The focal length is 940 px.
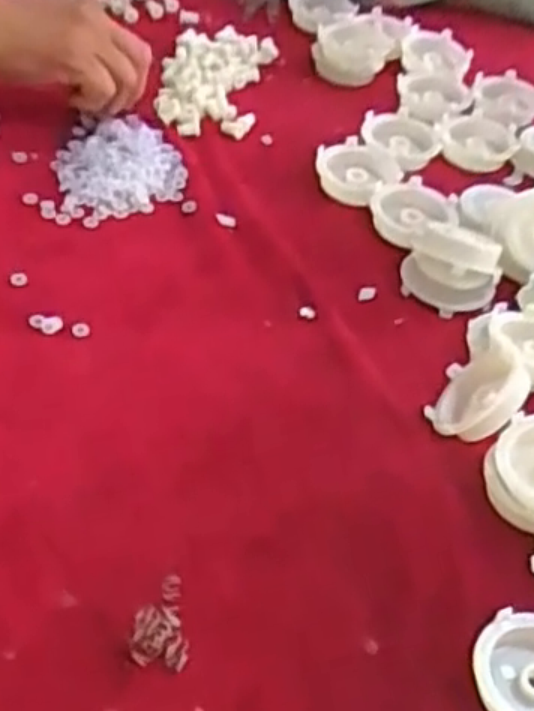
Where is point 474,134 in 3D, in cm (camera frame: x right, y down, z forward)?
(15.4, -16.4, 72.5)

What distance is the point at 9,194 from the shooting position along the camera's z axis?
0.614 metres

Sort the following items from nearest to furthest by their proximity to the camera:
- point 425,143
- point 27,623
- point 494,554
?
1. point 27,623
2. point 494,554
3. point 425,143

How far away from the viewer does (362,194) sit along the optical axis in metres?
0.654

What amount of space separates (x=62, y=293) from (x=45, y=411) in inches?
3.96

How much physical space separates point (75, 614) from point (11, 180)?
1.085 feet

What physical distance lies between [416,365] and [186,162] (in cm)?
23.1

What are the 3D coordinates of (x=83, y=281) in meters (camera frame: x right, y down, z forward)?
(-0.111, -0.044, 0.563)

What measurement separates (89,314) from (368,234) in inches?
8.14

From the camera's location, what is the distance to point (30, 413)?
0.475 meters

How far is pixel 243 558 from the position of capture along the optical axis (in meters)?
0.434

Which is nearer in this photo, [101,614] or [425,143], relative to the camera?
[101,614]

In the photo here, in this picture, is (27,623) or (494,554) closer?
(27,623)

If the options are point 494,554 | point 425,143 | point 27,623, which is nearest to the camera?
point 27,623

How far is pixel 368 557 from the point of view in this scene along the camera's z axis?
17.85 inches

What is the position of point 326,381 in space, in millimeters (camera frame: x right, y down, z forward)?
(32, 15, 524)

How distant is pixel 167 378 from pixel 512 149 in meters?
0.354

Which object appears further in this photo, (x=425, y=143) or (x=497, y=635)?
(x=425, y=143)

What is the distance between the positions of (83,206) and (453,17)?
436mm

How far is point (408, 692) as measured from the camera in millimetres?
401

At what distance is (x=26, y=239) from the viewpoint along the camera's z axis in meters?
0.588

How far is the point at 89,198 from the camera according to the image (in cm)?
61.9

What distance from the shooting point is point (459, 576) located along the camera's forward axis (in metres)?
0.449
